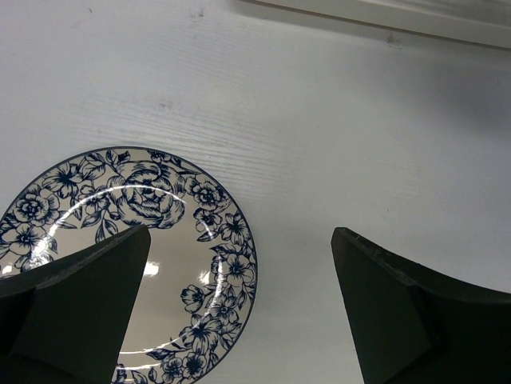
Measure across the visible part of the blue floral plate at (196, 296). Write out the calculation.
Physical span ~ 21.0 cm
Opposite edges: (49, 170), (231, 347)
Apparent span = sqrt((231 - 49)**2 + (347 - 170)**2) = 254 px
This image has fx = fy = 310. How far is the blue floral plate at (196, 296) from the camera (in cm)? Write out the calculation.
Depth = focal length * physical span / apparent span = 310 * 21.0 / 254 = 25.6 cm
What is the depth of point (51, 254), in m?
0.26
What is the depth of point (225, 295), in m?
0.28
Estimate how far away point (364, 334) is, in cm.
11.3
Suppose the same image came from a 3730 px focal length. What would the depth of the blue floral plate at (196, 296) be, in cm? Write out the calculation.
Depth = focal length * physical span / apparent span = 3730 * 21.0 / 254 = 308.4 cm
